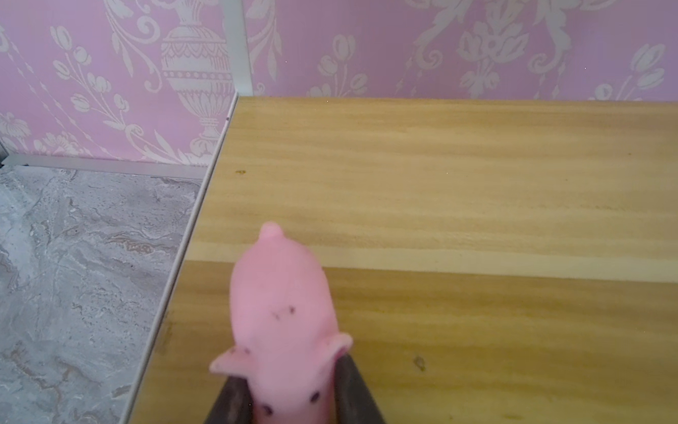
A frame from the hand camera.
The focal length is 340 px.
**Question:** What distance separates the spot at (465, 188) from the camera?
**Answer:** 167 millimeters

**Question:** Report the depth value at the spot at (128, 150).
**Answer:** 412 millimeters

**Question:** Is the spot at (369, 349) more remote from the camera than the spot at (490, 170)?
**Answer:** no

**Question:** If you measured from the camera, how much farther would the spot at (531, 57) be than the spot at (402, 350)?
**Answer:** 216 millimeters

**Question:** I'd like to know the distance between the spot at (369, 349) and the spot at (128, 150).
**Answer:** 429 millimeters

